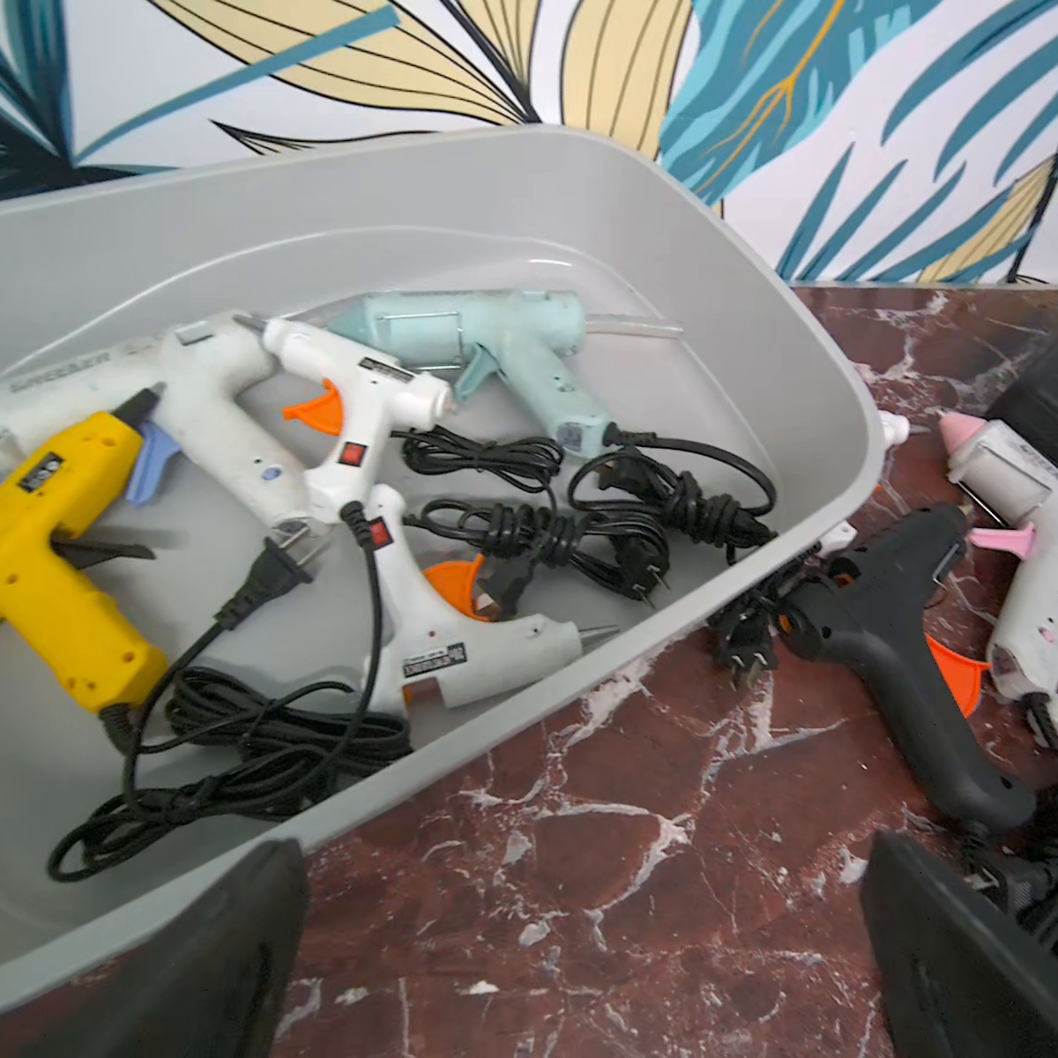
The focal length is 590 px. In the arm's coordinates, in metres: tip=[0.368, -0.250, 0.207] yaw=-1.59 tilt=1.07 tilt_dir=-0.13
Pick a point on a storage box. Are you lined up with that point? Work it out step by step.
Storage box: pixel (381, 202)
Spot straight below the gripper: (494, 915)
Gap right in the picture ≈ -0.107 m
Gap up in the picture ≈ 0.360 m
Picture right, in the arm's axes = (cos(yaw), sin(yaw)) = (cos(-1.59), sin(-1.59)) = (-0.019, -1.000)
Picture up, in the arm's axes = (-sin(yaw), cos(yaw)) = (1.000, -0.019)
Move = gap right * picture right + gap up * picture up = -0.107 * (-0.019, -1.000) + 0.360 * (1.000, -0.019) = (0.362, 0.100) m
New position = tip + move = (0.368, -0.250) + (0.362, 0.100) = (0.730, -0.150) m
Distance to move = sqrt(0.362^2 + 0.100^2) = 0.376 m
Lined up (within 0.02 m)? 0.376 >= 0.02, so no
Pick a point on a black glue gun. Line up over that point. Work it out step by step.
Black glue gun: pixel (904, 632)
Spot straight below the gripper: (494, 915)
Gap right in the picture ≈ 0.204 m
Gap up in the picture ≈ 0.121 m
Picture right, in the arm's axes = (cos(yaw), sin(yaw)) = (cos(-1.59), sin(-1.59)) = (-0.019, -1.000)
Picture up, in the arm's axes = (-sin(yaw), cos(yaw)) = (1.000, -0.019)
Move = gap right * picture right + gap up * picture up = 0.204 * (-0.019, -1.000) + 0.121 * (1.000, -0.019) = (0.117, -0.206) m
New position = tip + move = (0.368, -0.250) + (0.117, -0.206) = (0.485, -0.456) m
Distance to move = sqrt(0.117^2 + (-0.206)^2) = 0.237 m
Lined up before the move (within 0.02 m)? 0.237 >= 0.02, so no
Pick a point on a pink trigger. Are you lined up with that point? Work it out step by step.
Pink trigger: pixel (1006, 540)
Spot straight below the gripper: (494, 915)
Gap right in the picture ≈ 0.305 m
Gap up in the picture ≈ 0.191 m
Picture right, in the arm's axes = (cos(yaw), sin(yaw)) = (cos(-1.59), sin(-1.59)) = (-0.019, -1.000)
Picture up, in the arm's axes = (-sin(yaw), cos(yaw)) = (1.000, -0.019)
Move = gap right * picture right + gap up * picture up = 0.305 * (-0.019, -1.000) + 0.191 * (1.000, -0.019) = (0.185, -0.309) m
New position = tip + move = (0.368, -0.250) + (0.185, -0.309) = (0.553, -0.559) m
Distance to move = sqrt(0.185^2 + (-0.309)^2) = 0.360 m
Lined up (within 0.02 m)? 0.360 >= 0.02, so no
